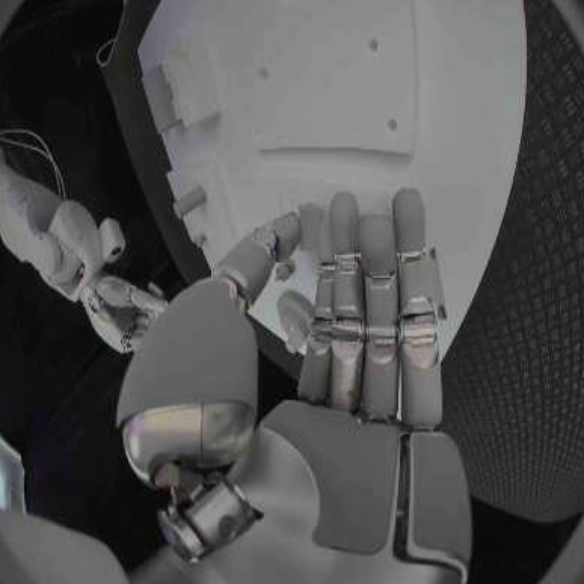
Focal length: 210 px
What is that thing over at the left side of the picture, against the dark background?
It looks like another pale robotic arm with a mechanical hand.
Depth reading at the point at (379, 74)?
Around 7 centimetres.
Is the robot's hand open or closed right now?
The hand is open, with its fingers stretched out.
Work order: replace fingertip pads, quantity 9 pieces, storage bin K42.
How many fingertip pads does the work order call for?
The work order calls for 9 pieces.
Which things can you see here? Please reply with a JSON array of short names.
["robotic hand", "second robotic arm", "white surface", "pale flat panel with holes", "dark textured mesh surface", "thin pale cable"]
